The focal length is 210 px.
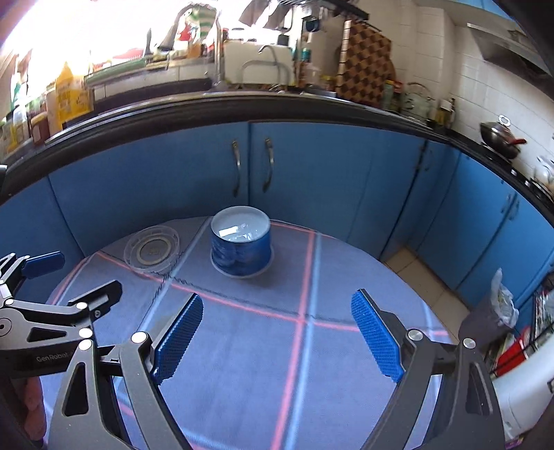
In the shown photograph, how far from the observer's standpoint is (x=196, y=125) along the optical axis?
0.285 meters

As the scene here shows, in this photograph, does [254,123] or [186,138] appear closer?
[186,138]

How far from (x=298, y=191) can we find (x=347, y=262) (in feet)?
0.800

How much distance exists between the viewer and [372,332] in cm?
8.5

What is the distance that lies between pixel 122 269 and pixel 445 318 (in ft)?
4.397

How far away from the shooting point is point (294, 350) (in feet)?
0.615

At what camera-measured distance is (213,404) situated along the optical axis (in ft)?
0.451

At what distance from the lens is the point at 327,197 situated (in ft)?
1.780

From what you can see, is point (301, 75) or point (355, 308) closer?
point (355, 308)

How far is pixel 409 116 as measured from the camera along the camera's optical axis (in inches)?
36.80

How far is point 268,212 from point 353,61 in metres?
0.830

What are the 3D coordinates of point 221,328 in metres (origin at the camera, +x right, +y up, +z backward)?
(-0.057, -0.096, -0.200)

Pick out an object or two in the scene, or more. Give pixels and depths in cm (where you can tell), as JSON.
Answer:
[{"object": "table cloth", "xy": [277, 363], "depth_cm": 17.6}, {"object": "plastic bag", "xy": [502, 301]}, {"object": "clear plastic lid", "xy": [152, 249]}, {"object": "blue paper bowl", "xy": [241, 251], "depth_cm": 23.3}]

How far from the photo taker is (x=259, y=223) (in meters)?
0.251

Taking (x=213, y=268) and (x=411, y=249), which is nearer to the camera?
(x=213, y=268)

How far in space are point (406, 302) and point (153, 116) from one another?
0.443 metres

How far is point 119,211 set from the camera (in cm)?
29.3

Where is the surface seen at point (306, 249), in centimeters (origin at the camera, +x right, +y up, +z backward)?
(4.1, -2.1, -29.7)
